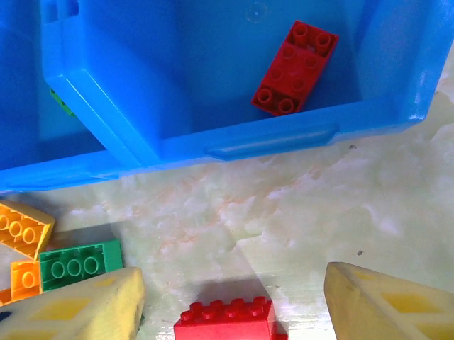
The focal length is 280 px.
Operator: Drag the green lego @ (68, 265) horizontally toward the nearest side edge of the frame. Which of its sides is at the front, right or left? Format: JSON
Robot: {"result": "left"}
Operator: Scanning the photo from top to bottom, which of the green lego @ (68, 265) or the red lego @ (295, 70) would you reach last? Format: JSON
Robot: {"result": "the green lego"}
Operator: If the green lego @ (68, 265) slid a bit rightward in the camera's view, would the room between it and the gripper become smaller or larger? Format: JSON
Robot: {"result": "smaller"}
